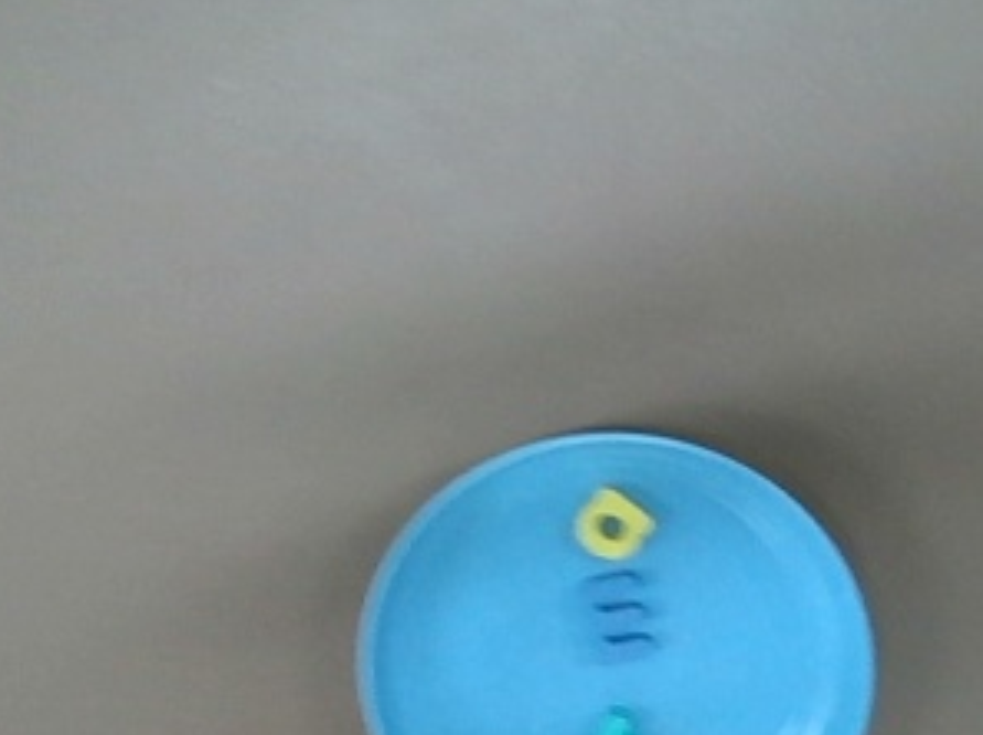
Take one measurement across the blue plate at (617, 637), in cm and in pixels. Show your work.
Physical size ~ 19.7 cm
Edge pixels: (359, 667), (872, 667)
Size in the image = 872 - 359 = 513 px
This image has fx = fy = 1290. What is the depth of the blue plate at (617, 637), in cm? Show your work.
Distance = focal length * physical size / size in the image = 1290 * 19.7 / 513 = 49.5 cm
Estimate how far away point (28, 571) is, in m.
0.54
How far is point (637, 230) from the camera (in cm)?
48.3
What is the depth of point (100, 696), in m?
0.55
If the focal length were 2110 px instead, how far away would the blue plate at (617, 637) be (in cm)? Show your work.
Distance = focal length * physical size / size in the image = 2110 * 19.7 / 513 = 81.0 cm
